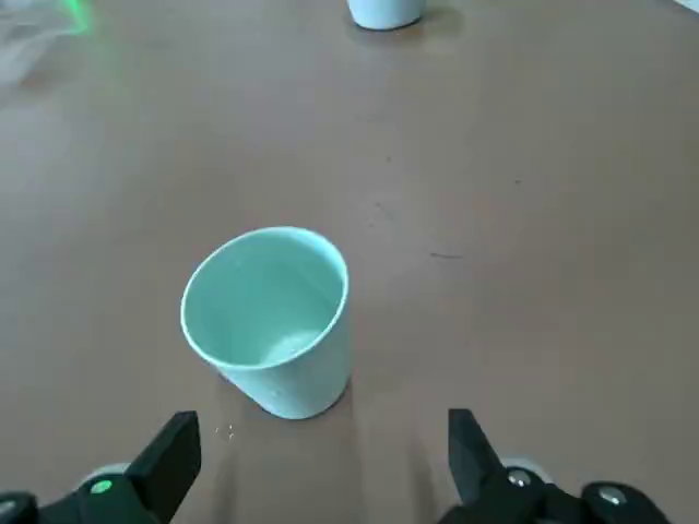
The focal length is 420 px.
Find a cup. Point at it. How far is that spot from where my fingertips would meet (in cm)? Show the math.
Where the fingertips would meet: pixel (327, 411), depth ≈ 15.6 cm
Cup: pixel (263, 316), depth ≈ 24.9 cm
Forward = object depth - fingertip depth = 24.9 - 15.6 = 9.3 cm
Right of the fingertips ≈ -4.3 cm
Down from the fingertips ≈ -2.4 cm
Total distance = √(forward² + right² + down²) = √(9.3² + (-4.3)² + (-2.4)²) = 10.5 cm
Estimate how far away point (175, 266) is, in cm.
31.9
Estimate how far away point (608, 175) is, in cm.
32.8
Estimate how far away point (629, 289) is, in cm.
26.0
